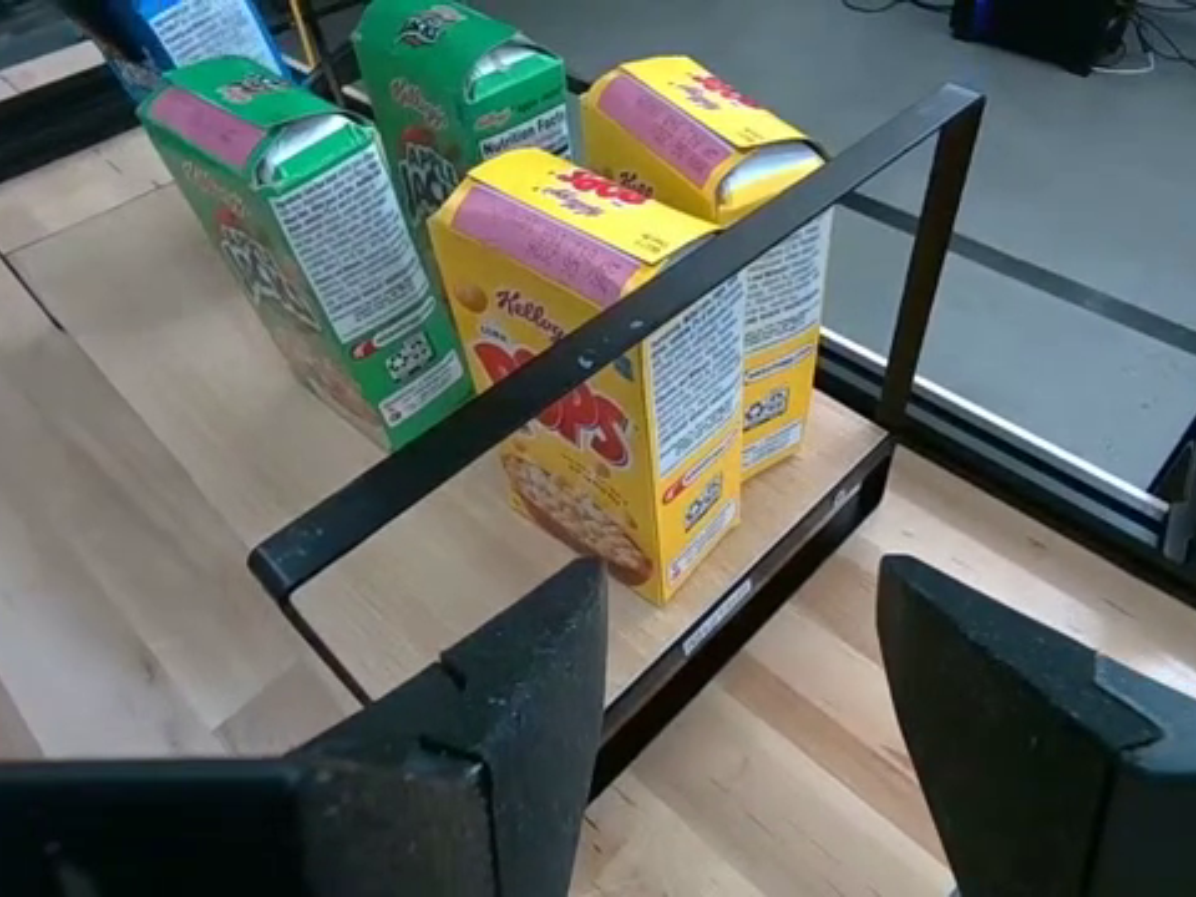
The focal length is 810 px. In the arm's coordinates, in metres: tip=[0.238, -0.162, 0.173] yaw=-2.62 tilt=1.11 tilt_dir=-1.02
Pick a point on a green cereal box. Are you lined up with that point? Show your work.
Green cereal box: at (270, 153)
Going straight down, the gripper lands: below the image
Error right in the image: about -0.125 m
Error up in the image: about 0.150 m
Image right, in the arm's axes = (cos(yaw), sin(yaw)) = (cos(-2.62), sin(-2.62)) = (-0.867, -0.498)
Image up, in the arm's axes = (-sin(yaw), cos(yaw)) = (0.498, -0.867)
Move = error right * image right + error up * image up = -0.125 * (-0.867, -0.498) + 0.150 * (0.498, -0.867) = (0.183, -0.068) m
Goal = tip + move = (0.238, -0.162) + (0.183, -0.068) = (0.421, -0.230) m
Length of the move = sqrt(0.183^2 + (-0.068)^2) = 0.195 m
Lined up (within 0.02 m)? 0.195 >= 0.02, so no
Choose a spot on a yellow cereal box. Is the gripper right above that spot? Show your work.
Yellow cereal box: at (551, 240)
Going straight down, the gripper lands: below the image
Error right in the image: about -0.041 m
Error up in the image: about 0.102 m
Image right, in the arm's axes = (cos(yaw), sin(yaw)) = (cos(-2.62), sin(-2.62)) = (-0.867, -0.498)
Image up, in the arm's axes = (-sin(yaw), cos(yaw)) = (0.498, -0.867)
Move = error right * image right + error up * image up = -0.041 * (-0.867, -0.498) + 0.102 * (0.498, -0.867) = (0.086, -0.068) m
Goal = tip + move = (0.238, -0.162) + (0.086, -0.068) = (0.324, -0.230) m
Length of the move = sqrt(0.086^2 + (-0.068)^2) = 0.110 m
Lined up (within 0.02 m)? 0.110 >= 0.02, so no
